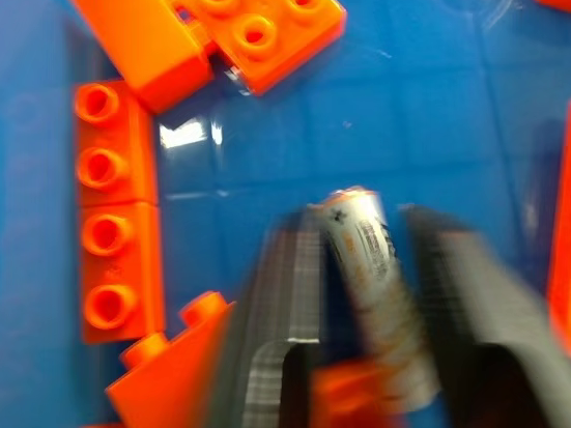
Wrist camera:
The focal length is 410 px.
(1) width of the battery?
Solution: 13 mm
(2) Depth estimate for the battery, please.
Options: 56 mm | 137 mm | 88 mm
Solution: 88 mm
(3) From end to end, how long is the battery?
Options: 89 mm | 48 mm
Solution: 48 mm
